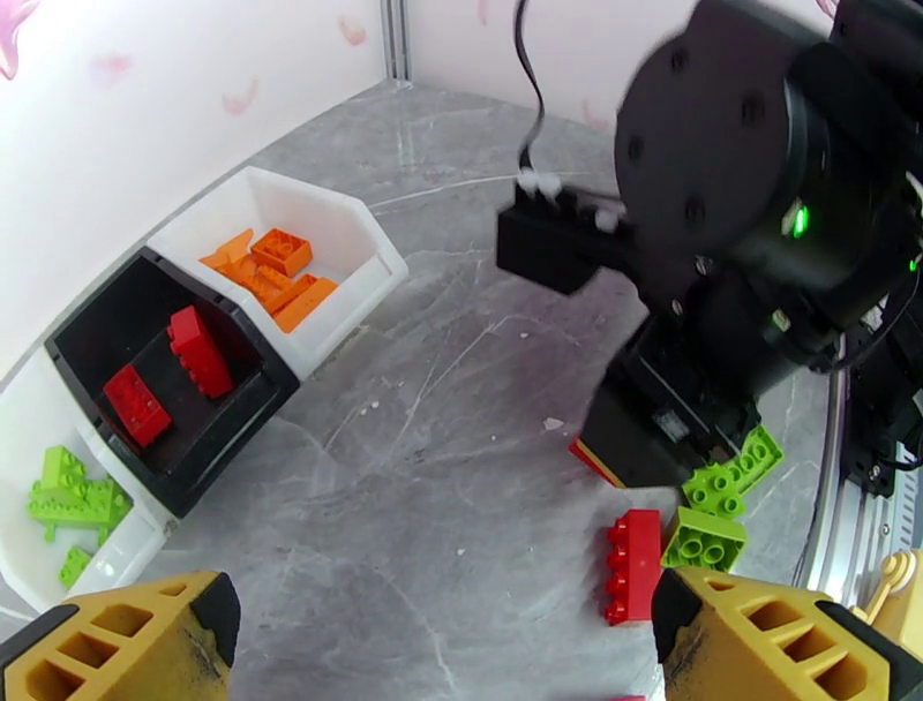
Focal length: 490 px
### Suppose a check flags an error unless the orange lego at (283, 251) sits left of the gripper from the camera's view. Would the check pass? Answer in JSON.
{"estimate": "yes"}

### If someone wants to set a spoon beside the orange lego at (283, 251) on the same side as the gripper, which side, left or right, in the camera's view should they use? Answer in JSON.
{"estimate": "right"}

